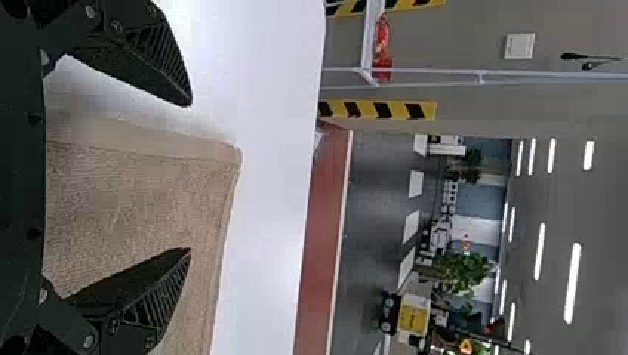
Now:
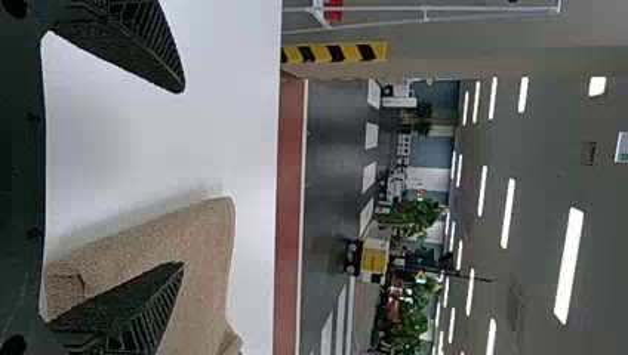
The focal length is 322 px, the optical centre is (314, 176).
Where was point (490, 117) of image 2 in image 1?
[550, 170]
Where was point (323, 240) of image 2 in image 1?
[358, 294]
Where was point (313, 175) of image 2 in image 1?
[351, 225]
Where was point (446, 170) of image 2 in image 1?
[496, 222]
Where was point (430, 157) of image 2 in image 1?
[478, 207]
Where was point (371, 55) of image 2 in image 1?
[419, 114]
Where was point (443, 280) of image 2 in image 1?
[491, 347]
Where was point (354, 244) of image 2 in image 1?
[392, 299]
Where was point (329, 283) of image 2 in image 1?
[362, 339]
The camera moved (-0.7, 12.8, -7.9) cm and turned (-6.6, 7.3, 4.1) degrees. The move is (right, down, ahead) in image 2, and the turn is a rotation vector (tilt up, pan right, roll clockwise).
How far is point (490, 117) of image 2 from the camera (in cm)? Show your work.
Match in image 1: (550, 170)
Lens distortion: small
With the camera's turn undone = (550, 170) rotated by (6.6, -7.3, -4.1) degrees = (492, 120)
Shift in y = 120 − 117 = 3 px, too small to triangulate
Estimated depth ≈ 766.9 cm
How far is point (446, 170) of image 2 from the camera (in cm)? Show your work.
Match in image 1: (496, 222)
Lens distortion: small
With the camera's turn undone = (496, 222) rotated by (6.6, -7.3, -4.1) degrees = (445, 172)
Shift in y = 172 − 170 = 2 px, too small to triangulate
Estimated depth ≈ 1373.0 cm
